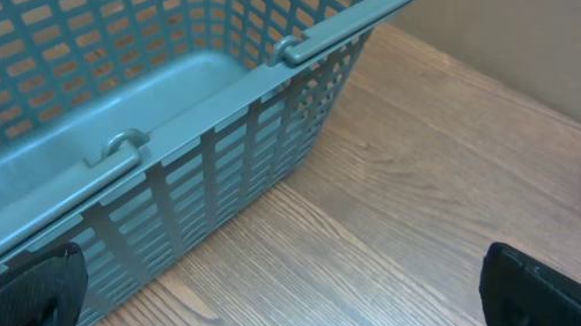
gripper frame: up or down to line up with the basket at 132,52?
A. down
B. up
A.
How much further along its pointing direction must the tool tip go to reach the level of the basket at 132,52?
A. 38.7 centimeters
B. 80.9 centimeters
A.
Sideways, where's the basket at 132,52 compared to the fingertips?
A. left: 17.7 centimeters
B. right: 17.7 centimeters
A.
